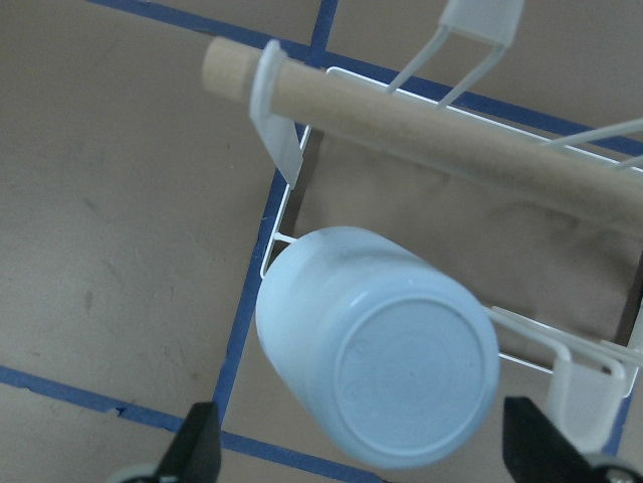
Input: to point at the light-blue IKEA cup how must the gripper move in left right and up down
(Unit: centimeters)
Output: 0.3 cm right, 3.4 cm up.
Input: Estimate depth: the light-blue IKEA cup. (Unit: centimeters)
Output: Around 12.7 cm.
